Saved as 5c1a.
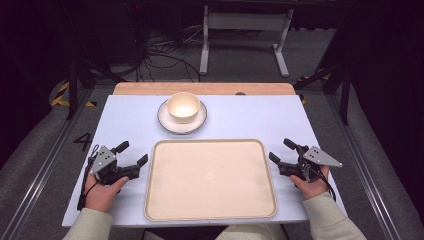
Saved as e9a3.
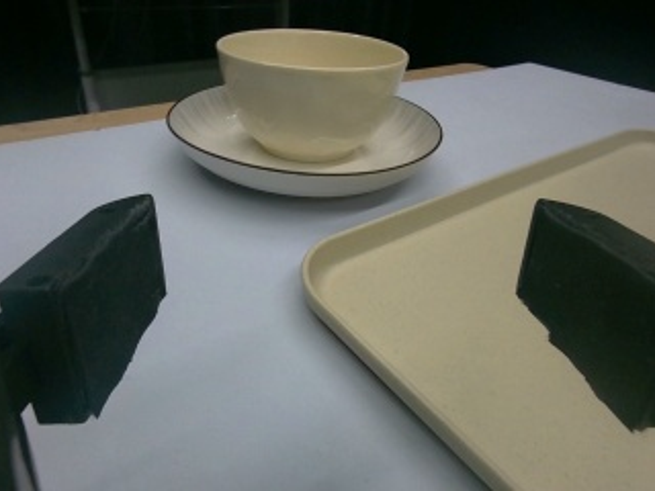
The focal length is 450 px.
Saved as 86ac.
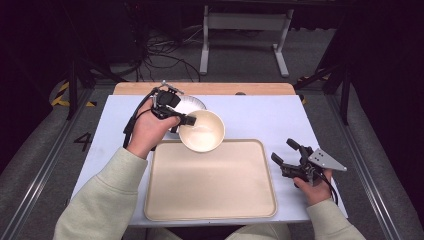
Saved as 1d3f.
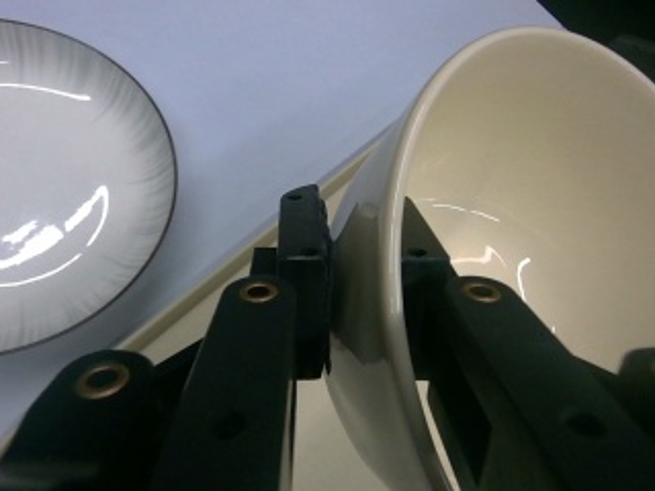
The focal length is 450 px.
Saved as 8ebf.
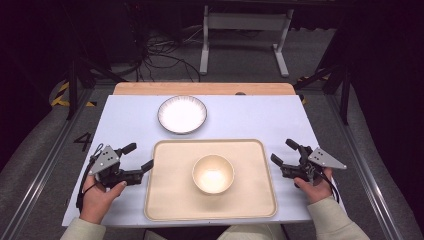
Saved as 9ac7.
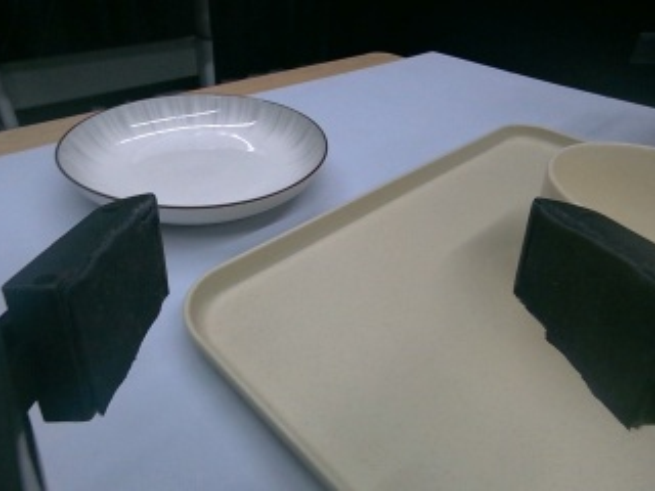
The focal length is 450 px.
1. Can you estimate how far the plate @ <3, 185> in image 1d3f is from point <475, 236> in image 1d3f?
~242 mm
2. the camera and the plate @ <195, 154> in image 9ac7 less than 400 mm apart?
yes
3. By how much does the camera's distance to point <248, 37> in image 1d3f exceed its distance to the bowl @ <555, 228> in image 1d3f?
~178 mm
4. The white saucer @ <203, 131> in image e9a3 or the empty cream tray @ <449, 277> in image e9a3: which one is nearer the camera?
the empty cream tray
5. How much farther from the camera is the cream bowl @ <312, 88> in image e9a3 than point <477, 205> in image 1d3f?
98 mm
